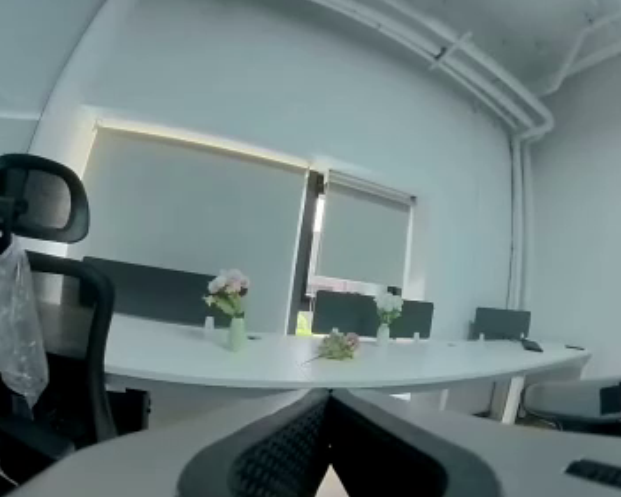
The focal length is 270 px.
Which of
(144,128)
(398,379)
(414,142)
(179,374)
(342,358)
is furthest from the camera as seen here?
(414,142)

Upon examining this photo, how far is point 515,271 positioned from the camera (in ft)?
6.515

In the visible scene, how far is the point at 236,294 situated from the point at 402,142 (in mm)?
1463

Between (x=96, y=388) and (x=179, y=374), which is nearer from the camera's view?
(x=96, y=388)

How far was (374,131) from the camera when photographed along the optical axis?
5.298 feet

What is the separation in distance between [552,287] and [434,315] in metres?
1.270

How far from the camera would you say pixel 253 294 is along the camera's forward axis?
1.445m

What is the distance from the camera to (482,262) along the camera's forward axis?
188.7 cm

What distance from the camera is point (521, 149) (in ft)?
6.935

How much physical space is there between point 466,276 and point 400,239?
59.0cm

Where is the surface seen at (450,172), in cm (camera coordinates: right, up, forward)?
(103.8, 57.9, 181.6)

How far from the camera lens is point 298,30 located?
1.502 metres

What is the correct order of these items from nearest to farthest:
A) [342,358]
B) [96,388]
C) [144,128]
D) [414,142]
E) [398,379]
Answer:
1. [96,388]
2. [398,379]
3. [342,358]
4. [144,128]
5. [414,142]

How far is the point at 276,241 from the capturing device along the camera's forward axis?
151.0 centimetres

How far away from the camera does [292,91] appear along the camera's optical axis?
1457mm

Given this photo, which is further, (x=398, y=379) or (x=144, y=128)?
(x=144, y=128)

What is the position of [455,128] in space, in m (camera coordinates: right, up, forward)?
(1.154, 0.981, 1.884)

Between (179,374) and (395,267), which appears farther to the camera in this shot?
(395,267)

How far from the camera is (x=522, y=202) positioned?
207.2 cm

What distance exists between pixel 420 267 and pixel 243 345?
4.146 feet

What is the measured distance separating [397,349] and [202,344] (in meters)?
0.928

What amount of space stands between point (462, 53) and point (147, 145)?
2268mm

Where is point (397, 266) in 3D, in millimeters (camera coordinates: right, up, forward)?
(609, -123, 1815)
